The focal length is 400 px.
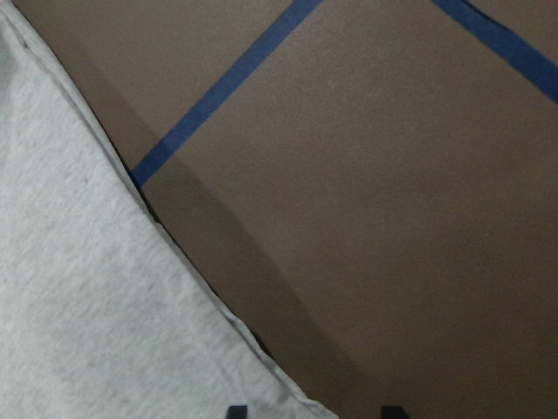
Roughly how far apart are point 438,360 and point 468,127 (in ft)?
0.29

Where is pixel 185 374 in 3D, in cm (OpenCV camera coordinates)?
(-4.2, 7.4, 17.9)

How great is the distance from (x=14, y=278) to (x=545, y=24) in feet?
0.89

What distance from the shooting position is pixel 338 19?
17.7 centimetres

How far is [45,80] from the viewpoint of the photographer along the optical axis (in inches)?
8.35

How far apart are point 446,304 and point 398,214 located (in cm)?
3.8

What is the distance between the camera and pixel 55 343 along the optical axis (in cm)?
20.3

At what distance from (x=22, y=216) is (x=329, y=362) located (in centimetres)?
17.7

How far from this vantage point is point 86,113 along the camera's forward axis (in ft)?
0.67

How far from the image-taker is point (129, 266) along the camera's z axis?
19.4 cm

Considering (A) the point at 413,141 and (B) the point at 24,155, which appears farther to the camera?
(B) the point at 24,155

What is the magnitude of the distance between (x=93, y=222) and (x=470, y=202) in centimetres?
17.3

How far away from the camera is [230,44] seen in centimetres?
19.2

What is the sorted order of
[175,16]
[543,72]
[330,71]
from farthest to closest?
[175,16] → [330,71] → [543,72]

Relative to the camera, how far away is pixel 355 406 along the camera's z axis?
156mm

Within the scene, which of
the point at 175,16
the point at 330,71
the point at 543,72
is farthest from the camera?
the point at 175,16

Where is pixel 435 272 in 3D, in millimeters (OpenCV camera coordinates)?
(59, 24, 153)

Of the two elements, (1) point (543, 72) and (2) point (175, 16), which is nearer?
(1) point (543, 72)

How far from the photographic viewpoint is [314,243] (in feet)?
0.55

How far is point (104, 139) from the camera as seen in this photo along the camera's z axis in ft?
0.66

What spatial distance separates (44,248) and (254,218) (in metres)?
0.12

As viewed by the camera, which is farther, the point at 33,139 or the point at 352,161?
the point at 33,139

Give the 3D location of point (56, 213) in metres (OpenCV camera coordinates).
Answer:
(-0.116, 0.003, 0.209)
